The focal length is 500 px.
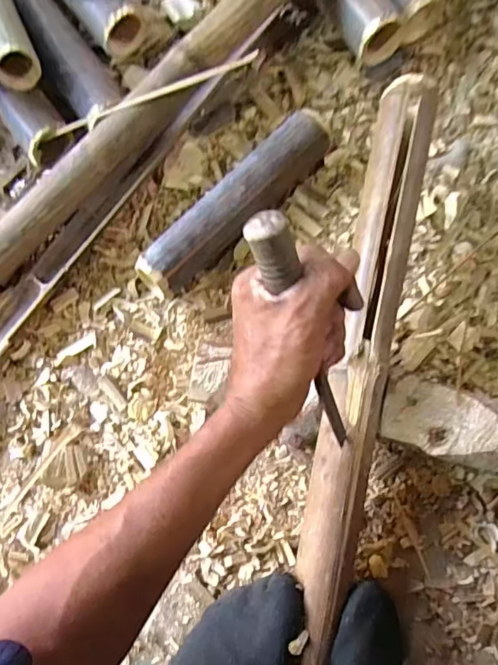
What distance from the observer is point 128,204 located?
2.016 feet

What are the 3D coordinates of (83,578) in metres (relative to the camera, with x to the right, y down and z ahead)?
(-0.096, 0.142, 0.267)

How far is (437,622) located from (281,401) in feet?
1.172

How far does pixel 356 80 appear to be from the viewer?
0.650 m

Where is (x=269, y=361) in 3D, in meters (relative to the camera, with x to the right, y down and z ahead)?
(0.012, 0.021, 0.321)

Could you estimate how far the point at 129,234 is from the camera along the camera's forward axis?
2.002 feet

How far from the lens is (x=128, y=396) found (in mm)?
552

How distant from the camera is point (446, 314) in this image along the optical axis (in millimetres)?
587

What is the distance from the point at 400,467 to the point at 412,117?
0.345 metres

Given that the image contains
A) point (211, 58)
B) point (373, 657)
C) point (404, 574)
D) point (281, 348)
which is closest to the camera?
point (281, 348)

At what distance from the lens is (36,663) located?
241 millimetres

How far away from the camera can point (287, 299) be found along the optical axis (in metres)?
0.321

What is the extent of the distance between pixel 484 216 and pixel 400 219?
0.173 meters

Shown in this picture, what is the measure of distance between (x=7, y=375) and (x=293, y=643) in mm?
416

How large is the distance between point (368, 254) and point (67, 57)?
0.403m

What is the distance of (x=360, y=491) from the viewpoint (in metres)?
0.475

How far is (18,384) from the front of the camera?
0.555m

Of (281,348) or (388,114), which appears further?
(388,114)

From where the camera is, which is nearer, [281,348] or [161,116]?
[281,348]

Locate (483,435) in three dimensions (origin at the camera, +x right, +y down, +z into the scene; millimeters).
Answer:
(229, 105, 504)

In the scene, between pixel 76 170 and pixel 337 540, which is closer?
pixel 337 540

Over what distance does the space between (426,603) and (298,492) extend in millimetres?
172

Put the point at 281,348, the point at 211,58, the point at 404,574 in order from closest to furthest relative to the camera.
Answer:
the point at 281,348 → the point at 404,574 → the point at 211,58
